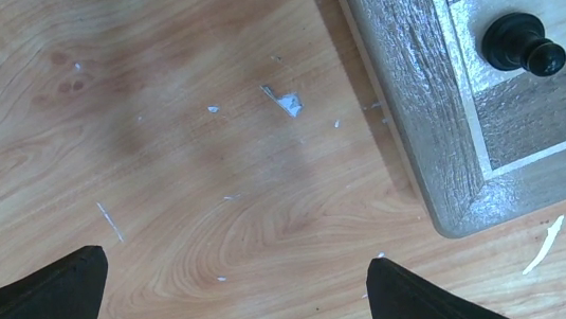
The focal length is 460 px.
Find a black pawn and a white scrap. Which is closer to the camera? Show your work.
Black pawn: at (516, 48), depth ≈ 12.2 cm
White scrap: at (553, 229), depth ≈ 20.0 cm
Comparison: 12.2 < 20.0
Closer to the camera: black pawn
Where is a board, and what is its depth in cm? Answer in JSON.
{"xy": [519, 139], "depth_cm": 14.8}
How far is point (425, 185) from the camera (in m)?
0.16
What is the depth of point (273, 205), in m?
0.20
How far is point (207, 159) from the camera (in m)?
0.18
